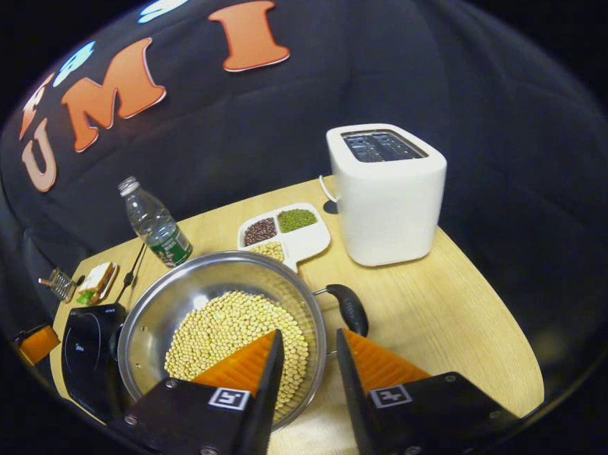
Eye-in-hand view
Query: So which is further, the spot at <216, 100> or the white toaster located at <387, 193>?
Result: the spot at <216, 100>
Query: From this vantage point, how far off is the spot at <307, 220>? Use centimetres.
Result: 40.2 centimeters
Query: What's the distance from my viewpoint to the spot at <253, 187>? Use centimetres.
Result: 60.9 centimeters
